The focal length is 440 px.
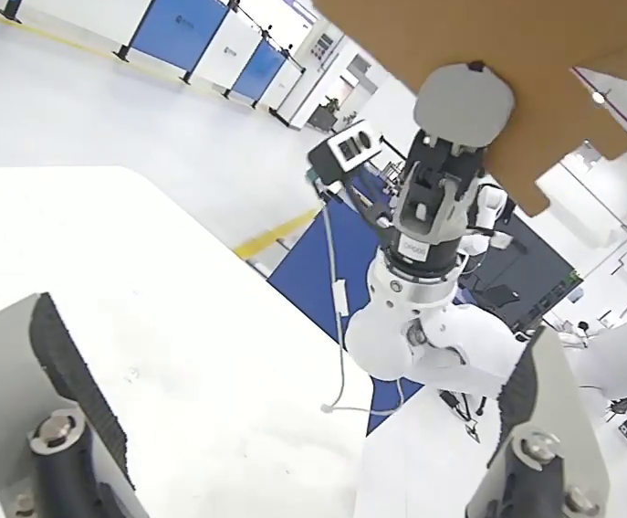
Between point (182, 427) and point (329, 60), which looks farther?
point (329, 60)

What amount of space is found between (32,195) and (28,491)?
56.6cm

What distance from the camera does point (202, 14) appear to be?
15.960 feet

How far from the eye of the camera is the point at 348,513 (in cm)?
45.6

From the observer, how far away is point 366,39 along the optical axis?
1.010 ft

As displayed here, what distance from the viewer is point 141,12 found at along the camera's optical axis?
13.858 feet

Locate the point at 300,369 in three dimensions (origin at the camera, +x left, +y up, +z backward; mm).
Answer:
(19, -164, -638)

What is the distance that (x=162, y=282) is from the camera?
58.1 centimetres

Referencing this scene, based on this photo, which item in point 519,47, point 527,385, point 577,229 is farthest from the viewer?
point 577,229

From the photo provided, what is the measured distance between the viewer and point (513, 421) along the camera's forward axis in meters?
0.096

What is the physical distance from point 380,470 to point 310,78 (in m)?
6.052

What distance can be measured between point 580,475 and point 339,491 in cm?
45.7

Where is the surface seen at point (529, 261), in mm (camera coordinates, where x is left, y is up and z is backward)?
(-2435, -32, -4966)

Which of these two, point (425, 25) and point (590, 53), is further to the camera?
point (425, 25)

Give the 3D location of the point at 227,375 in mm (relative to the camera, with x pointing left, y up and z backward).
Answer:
(104, -140, -515)

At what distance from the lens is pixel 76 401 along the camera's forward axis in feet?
0.265

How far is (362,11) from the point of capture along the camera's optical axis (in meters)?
0.299

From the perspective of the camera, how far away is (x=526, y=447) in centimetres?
8.1

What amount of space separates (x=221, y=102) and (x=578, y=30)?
20.469ft

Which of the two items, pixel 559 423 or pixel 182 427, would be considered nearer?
pixel 559 423

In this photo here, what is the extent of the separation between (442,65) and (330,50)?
6960mm

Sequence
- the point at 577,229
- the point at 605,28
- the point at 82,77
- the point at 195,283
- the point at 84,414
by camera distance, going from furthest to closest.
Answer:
the point at 577,229 → the point at 82,77 → the point at 195,283 → the point at 605,28 → the point at 84,414

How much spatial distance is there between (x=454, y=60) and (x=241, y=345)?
0.426m
